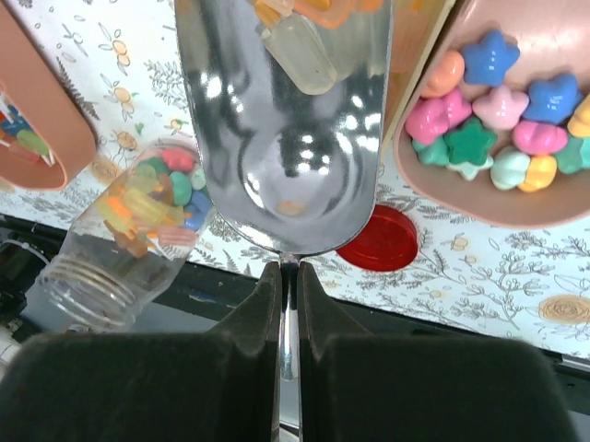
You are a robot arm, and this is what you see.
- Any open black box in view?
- No.
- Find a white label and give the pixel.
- Not in frame.
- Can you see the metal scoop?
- Yes.
